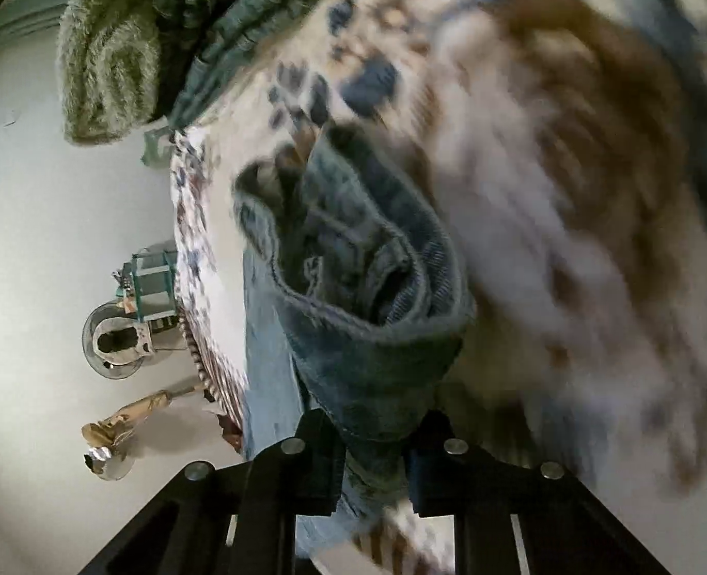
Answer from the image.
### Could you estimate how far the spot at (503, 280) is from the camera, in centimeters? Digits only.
9.1

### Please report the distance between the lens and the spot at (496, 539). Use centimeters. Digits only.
3.9

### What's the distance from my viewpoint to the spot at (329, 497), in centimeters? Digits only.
6.1

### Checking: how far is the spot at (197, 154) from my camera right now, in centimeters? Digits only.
42.2

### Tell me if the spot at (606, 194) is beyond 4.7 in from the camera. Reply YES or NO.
NO

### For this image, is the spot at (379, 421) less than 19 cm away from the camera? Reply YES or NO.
YES

